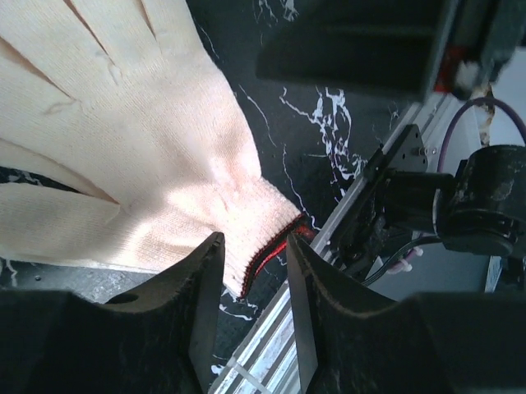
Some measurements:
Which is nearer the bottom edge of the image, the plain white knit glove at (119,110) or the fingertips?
the fingertips

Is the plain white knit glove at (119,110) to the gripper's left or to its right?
left

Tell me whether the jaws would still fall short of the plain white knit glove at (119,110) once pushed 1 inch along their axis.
yep

